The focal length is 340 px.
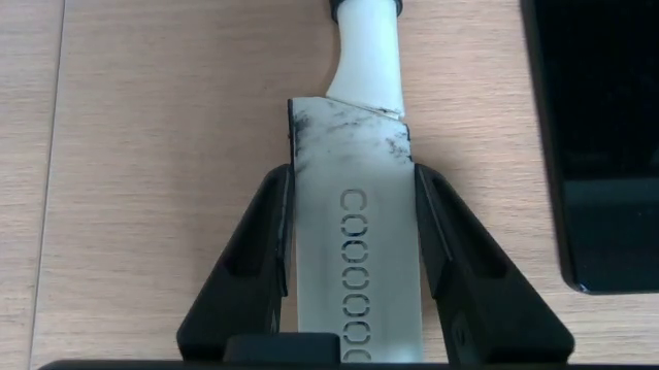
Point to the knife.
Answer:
(356, 267)

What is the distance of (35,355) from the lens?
11.8 centimetres

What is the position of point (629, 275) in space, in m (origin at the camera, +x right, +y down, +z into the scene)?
(0.109, 0.033, 0.121)

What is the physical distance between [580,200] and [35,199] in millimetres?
209

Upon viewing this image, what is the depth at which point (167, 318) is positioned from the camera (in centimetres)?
11.9

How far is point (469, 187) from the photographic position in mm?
128

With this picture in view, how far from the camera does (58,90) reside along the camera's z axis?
0.450 feet

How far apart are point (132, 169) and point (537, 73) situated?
0.17 metres

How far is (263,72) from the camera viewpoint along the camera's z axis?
13.7 centimetres

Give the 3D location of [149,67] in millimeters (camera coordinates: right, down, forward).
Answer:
(-76, -49, 138)

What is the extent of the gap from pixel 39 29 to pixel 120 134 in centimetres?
6.4

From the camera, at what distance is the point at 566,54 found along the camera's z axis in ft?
0.44

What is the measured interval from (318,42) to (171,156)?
75 mm

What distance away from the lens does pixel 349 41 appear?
13.8 centimetres

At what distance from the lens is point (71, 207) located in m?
0.13

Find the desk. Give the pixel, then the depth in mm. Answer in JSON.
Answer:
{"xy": [154, 153], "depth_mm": 131}
